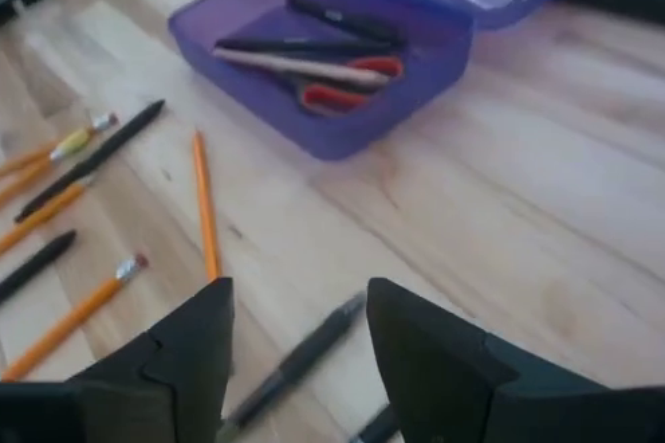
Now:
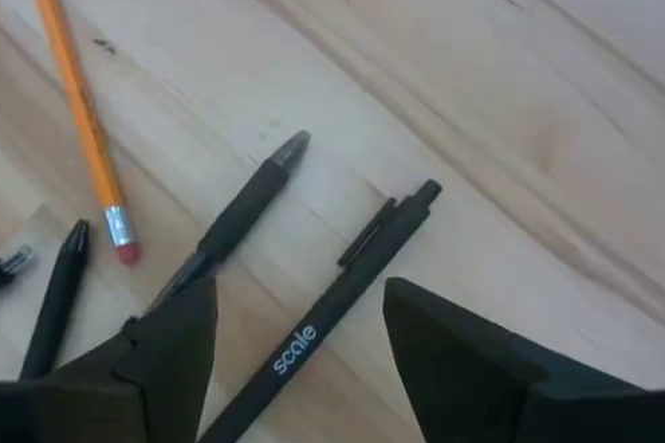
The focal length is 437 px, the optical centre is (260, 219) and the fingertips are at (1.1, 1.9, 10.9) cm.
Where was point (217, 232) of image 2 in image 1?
[294, 358]
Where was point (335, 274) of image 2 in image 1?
[384, 405]
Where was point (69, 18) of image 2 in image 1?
[215, 210]
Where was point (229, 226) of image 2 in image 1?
[304, 354]
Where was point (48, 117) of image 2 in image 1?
[190, 272]
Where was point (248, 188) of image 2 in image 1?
[320, 330]
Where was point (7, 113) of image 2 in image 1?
[165, 270]
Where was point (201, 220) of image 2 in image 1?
[283, 350]
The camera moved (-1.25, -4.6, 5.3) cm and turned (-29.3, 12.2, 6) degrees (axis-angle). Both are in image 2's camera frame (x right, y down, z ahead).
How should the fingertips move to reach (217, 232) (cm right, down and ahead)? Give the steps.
In image 1: (294, 358)
Lens distortion: small
Without the rotation = (294, 358) rotated by (29.3, -12.2, -6) degrees = (201, 129)
Parallax in y = 129 - 232 = -103 px
Pixels from centre = 129 - 219 = -90 px
Depth = (focal length × move down - pixels from centre × move ahead) / parallax = (437 × (-4.6) - (-90) × 5.3) / (-103) = (-2010.2 - (-477)) / (-103) = -1533.2 / (-103) = 14.9 cm
Right of the camera = (x - centre x) × depth / focal length = (217 - 260) × 14.9 / 437 = -1.5 cm
Down from the camera = (y - centre y) × depth / focal length = (232 - 219) × 14.9 / 437 = 0.4 cm
From the fingertips = (right, down, depth) - fingertips = (-1.5, 0.4, 14.9) - (1.1, 1.9, 10.9) = (-2.6, -1.5, 4.0) cm
Would closing now pinch that exact spot? no
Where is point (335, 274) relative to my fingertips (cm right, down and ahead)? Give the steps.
In image 1: (384, 405)
Lens distortion: small
Without the rotation = (384, 405) rotated by (29.3, -12.2, -6) degrees = (287, 161)
Parallax in y = 161 - 274 = -113 px
Pixels from centre = 161 - 219 = -58 px
Depth = (focal length × move down - pixels from centre × move ahead) / parallax = (437 × (-4.6) - (-58) × 5.3) / (-113) = (-2010.2 - (-307.4)) / (-113) = -1702.8 / (-113) = 15.1 cm
Right of the camera = (x - centre x) × depth / focal length = (335 - 260) × 15.1 / 437 = 2.6 cm
Down from the camera = (y - centre y) × depth / focal length = (274 - 219) × 15.1 / 437 = 1.9 cm
From the fingertips = (right, down, depth) - fingertips = (2.6, 1.9, 15.1) - (1.1, 1.9, 10.9) = (1.5, 0.0, 4.2) cm
Would closing now pinch that exact spot? no
